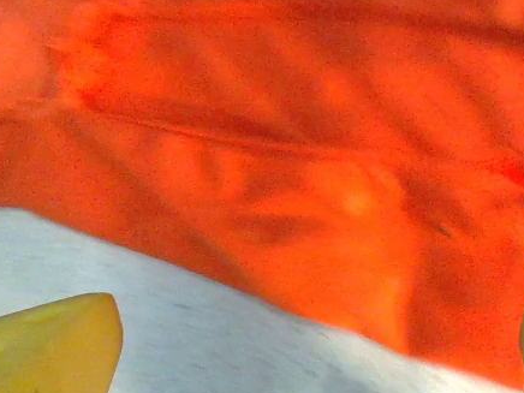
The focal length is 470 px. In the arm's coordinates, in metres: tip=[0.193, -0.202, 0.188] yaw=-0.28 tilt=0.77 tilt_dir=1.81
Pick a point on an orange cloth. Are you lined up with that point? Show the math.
Orange cloth: at (302, 108)
Going straight down, the gripper lands at: (461, 267)
Error right in the picture: about -0.096 m
Error up in the picture: about 0.097 m
Picture right, in the arm's axes = (cos(yaw), sin(yaw)) = (cos(-0.28), sin(-0.28)) = (0.961, -0.276)
Picture up, in the arm's axes = (-sin(yaw), cos(yaw)) = (0.276, 0.961)
Move = error right * picture right + error up * picture up = -0.096 * (0.961, -0.276) + 0.097 * (0.276, 0.961) = (-0.065, 0.120) m
New position = tip + move = (0.193, -0.202) + (-0.065, 0.120) = (0.128, -0.082) m
Length of the move = sqrt((-0.065)^2 + 0.120^2) = 0.136 m
Lined up (within 0.02 m)? 0.136 >= 0.02, so no
